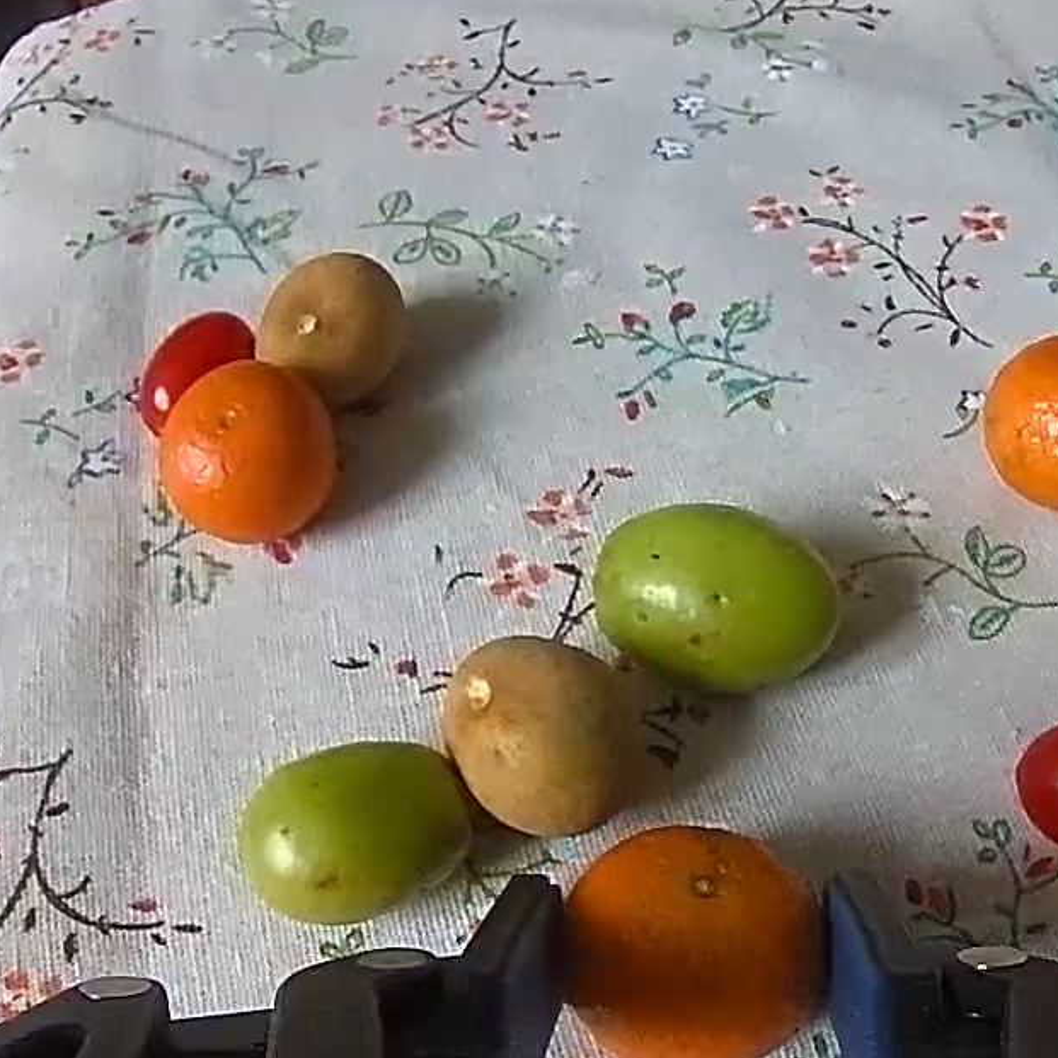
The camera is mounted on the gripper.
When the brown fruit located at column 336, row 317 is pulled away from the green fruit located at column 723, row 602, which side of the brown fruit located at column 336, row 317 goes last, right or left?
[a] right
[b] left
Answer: a
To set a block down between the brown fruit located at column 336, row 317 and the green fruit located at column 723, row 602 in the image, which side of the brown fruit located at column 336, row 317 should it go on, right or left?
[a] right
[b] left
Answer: a
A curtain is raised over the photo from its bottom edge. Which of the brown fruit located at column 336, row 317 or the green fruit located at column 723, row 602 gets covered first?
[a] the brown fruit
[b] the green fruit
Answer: b
